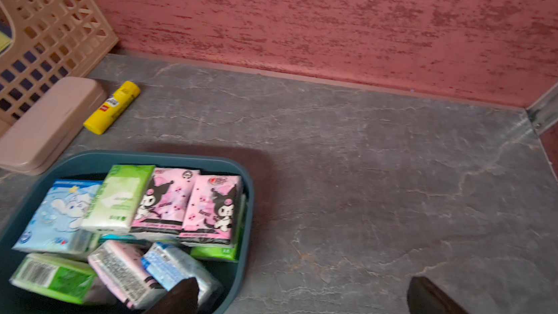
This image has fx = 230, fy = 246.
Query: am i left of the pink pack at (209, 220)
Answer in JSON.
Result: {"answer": false}
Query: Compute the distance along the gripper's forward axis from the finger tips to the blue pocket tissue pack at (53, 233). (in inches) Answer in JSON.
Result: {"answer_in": 4.3}
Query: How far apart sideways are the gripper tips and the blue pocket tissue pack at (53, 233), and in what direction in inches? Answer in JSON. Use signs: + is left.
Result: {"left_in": 10.0}
